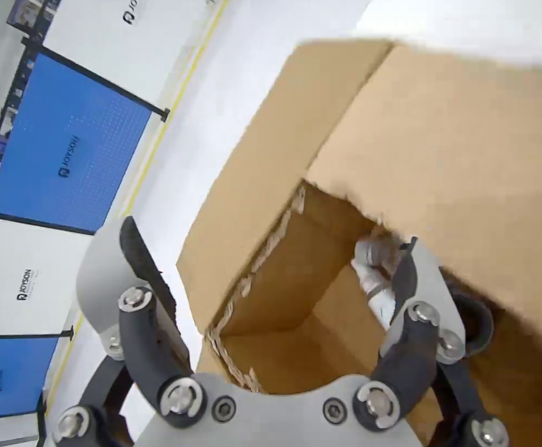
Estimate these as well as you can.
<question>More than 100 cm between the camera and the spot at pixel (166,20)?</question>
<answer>yes</answer>
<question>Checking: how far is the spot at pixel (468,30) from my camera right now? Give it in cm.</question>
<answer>approximately 31 cm</answer>
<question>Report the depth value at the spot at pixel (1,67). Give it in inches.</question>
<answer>approximately 117 in</answer>
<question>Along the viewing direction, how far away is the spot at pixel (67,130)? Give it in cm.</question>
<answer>approximately 224 cm</answer>
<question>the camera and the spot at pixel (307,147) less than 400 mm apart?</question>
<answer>yes</answer>
